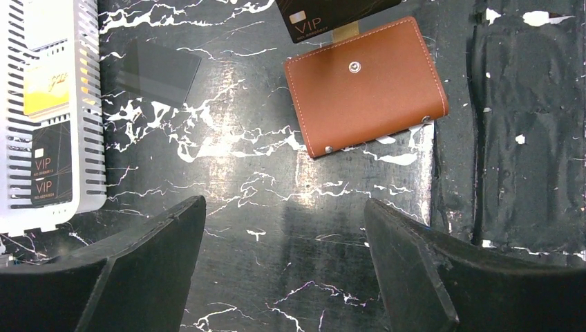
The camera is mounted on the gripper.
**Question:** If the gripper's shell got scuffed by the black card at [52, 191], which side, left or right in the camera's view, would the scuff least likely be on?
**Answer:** Right.

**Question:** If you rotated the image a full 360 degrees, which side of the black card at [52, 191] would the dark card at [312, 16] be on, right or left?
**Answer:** Right.

